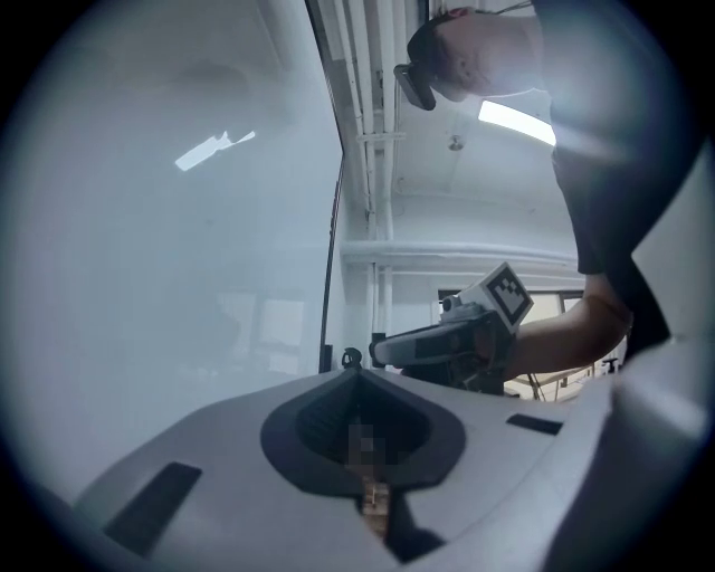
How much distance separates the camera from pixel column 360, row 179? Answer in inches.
79.3 in
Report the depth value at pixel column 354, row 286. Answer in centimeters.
213.9 cm
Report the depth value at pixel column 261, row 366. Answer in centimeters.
15.0 cm
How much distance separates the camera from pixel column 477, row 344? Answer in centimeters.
13.9 cm
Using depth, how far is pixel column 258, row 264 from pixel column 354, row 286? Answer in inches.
78.4 in
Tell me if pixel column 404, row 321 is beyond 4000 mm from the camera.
nope
